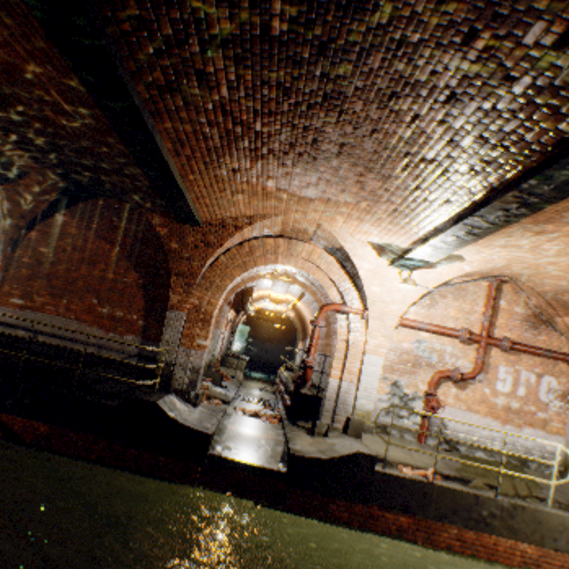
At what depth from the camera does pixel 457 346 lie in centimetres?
1337

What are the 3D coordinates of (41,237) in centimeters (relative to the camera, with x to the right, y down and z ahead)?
(-645, -126, 1321)

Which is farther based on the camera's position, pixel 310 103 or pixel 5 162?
pixel 5 162

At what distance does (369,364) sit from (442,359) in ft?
6.05

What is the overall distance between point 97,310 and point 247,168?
666 cm

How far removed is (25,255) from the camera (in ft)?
43.1

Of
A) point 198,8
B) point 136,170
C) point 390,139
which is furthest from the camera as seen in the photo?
point 136,170

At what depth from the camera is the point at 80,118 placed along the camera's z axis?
299 inches

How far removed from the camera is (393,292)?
12.8m

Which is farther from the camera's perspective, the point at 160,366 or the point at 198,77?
the point at 160,366

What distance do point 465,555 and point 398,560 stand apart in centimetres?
129

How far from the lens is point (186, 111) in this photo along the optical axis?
644cm

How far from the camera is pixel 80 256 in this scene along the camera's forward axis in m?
13.2

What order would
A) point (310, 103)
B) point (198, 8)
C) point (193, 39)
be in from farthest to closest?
point (310, 103), point (193, 39), point (198, 8)

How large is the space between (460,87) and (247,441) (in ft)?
29.3

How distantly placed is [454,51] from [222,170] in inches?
187

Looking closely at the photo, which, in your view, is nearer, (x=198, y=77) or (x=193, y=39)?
(x=193, y=39)

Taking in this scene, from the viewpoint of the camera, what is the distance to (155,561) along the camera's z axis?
1035 cm

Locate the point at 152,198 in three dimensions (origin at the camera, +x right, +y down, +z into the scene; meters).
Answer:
(-3.01, -1.96, 11.50)

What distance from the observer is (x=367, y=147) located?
703cm

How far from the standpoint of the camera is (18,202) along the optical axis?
12502 mm

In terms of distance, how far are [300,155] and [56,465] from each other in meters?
8.01

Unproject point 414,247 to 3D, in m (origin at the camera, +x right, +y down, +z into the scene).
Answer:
(2.44, -0.72, 10.26)
